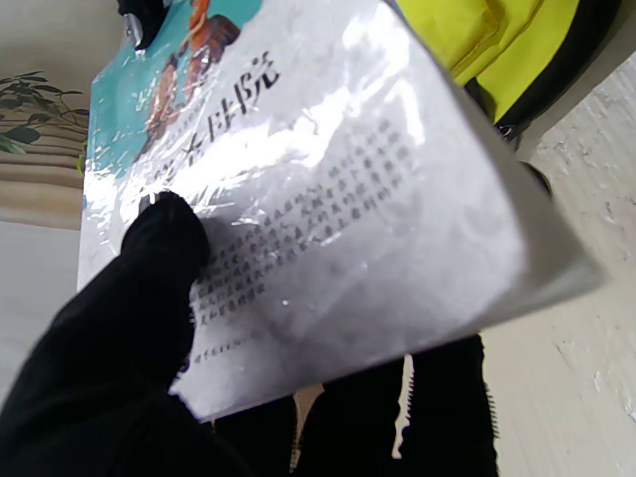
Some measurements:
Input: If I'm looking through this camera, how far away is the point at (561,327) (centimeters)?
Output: Somewhere near 27.5 centimeters.
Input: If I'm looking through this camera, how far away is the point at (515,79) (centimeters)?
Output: Somewhere near 29.3 centimeters.
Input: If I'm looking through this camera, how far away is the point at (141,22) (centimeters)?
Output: Somewhere near 16.9 centimeters.
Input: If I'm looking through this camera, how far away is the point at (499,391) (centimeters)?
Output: Somewhere near 31.8 centimeters.
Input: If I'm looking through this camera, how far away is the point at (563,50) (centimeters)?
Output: Somewhere near 25.0 centimeters.
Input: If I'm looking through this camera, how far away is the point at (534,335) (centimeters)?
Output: Somewhere near 29.3 centimeters.
